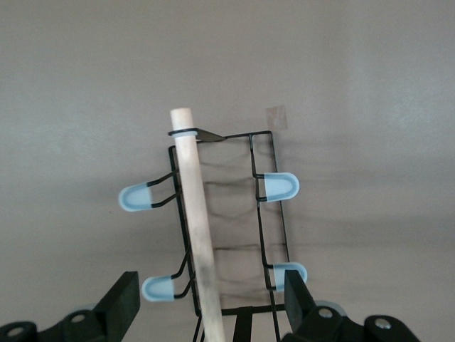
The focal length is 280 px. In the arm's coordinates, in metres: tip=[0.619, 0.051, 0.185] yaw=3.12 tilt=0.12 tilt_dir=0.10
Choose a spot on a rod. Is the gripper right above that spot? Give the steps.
Rod: at (197, 227)
Where the gripper would land: (217, 265)
Gap right in the image ≈ -0.012 m
Gap up in the image ≈ 0.026 m
Image right, in the arm's axes = (cos(yaw), sin(yaw)) = (cos(3.12), sin(3.12)) = (-1.000, 0.022)
Image up, in the arm's axes = (-sin(yaw), cos(yaw)) = (-0.022, -1.000)
Move = gap right * image right + gap up * image up = -0.012 * (-1.000, 0.022) + 0.026 * (-0.022, -1.000) = (0.011, -0.026) m
Goal = tip + move = (0.619, 0.051) + (0.011, -0.026) = (0.630, 0.025) m
Distance to move = sqrt(0.011^2 + (-0.026)^2) = 0.028 m
Lined up (within 0.02 m)? 0.028 >= 0.02, so no
